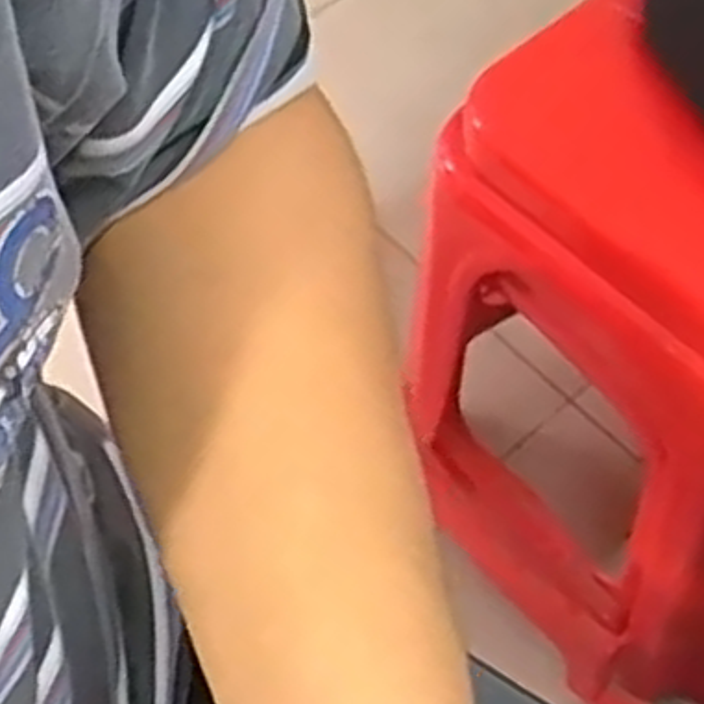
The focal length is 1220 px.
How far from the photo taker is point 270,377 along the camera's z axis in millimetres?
324

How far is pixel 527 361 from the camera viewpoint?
1.277 metres

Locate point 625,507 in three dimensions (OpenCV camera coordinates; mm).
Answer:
(273, 155, 1222)

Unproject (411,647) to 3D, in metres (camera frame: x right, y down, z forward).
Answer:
(0.014, 0.068, 0.280)

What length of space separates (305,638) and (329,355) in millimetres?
77

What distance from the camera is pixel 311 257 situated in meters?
0.340

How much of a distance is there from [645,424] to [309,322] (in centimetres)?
48.5

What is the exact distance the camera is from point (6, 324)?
0.243 meters

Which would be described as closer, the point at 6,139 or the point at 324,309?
the point at 6,139

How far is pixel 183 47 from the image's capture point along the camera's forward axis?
0.310 metres

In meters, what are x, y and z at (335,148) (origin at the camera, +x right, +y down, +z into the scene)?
(-0.005, -0.060, 0.363)

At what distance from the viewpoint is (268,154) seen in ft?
1.183

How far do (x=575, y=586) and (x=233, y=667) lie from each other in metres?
0.705

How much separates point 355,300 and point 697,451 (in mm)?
463

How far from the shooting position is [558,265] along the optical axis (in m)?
0.739

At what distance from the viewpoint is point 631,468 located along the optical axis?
1.228 m

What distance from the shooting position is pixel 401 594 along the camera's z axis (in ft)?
0.945

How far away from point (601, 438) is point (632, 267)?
0.579 meters

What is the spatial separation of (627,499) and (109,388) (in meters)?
0.943
